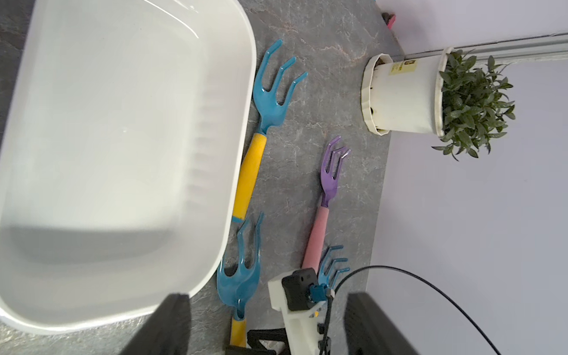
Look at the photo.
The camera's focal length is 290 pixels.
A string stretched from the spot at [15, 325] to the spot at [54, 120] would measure 12.4 cm.
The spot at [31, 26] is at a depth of 13.3 cm.
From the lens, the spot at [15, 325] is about 15.2 cm away.
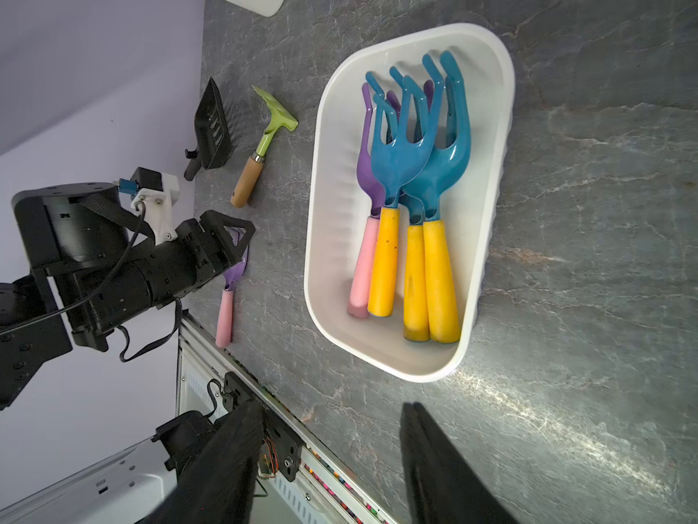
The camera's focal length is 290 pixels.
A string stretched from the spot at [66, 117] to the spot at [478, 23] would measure 56.6 cm.
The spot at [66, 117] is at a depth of 41.2 cm.
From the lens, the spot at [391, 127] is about 27.0 cm away.
